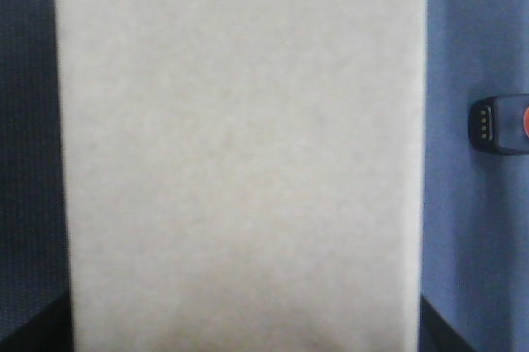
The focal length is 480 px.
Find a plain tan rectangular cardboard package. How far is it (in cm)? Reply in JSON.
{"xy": [243, 97], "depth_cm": 7.0}
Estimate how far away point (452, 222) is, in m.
0.344
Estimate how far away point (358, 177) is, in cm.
7.1
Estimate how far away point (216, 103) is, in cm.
7.1
